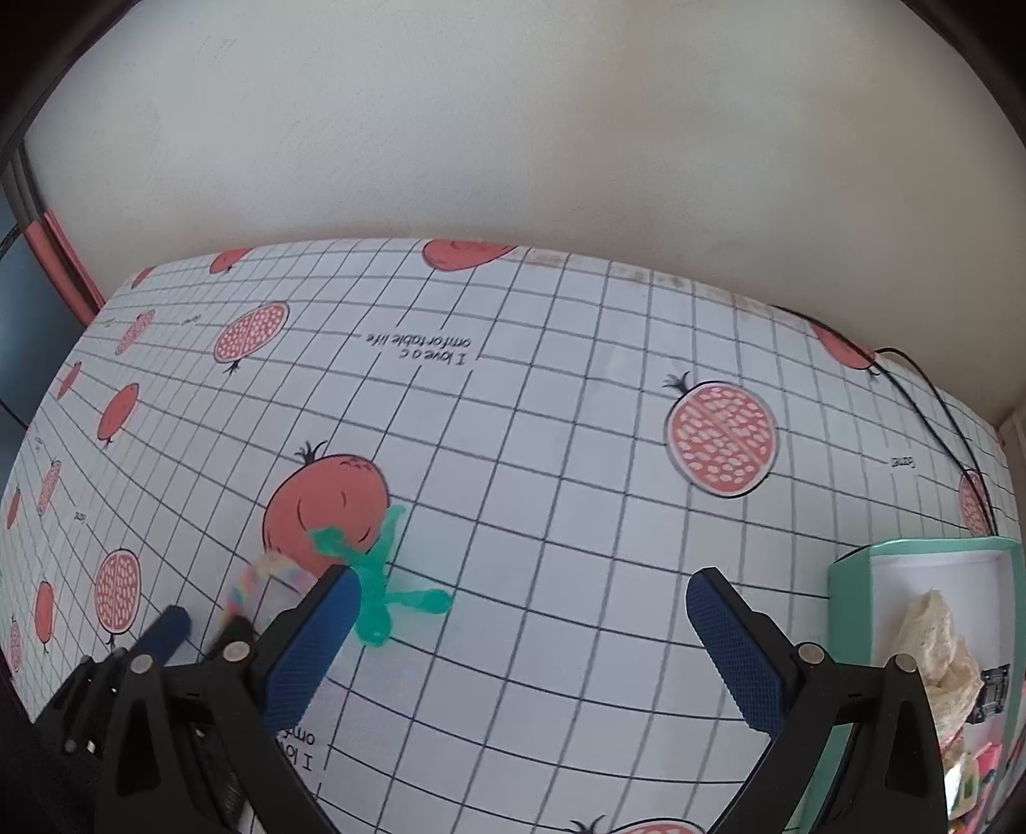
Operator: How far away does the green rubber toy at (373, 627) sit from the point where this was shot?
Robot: 14.2 cm
